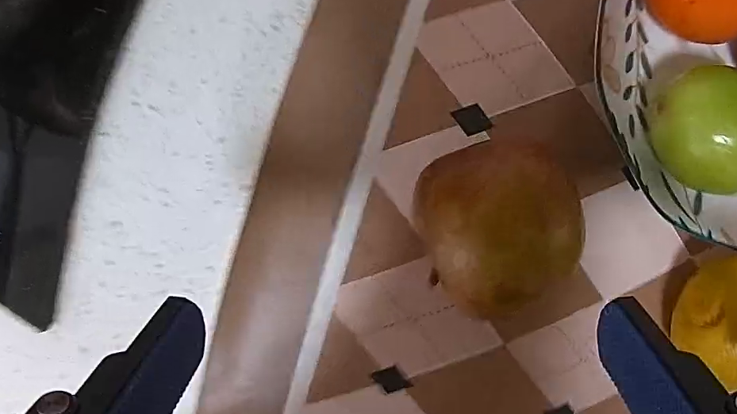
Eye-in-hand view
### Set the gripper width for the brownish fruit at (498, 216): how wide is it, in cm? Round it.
5 cm

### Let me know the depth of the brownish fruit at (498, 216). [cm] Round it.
15 cm

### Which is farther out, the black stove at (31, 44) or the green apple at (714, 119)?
the black stove

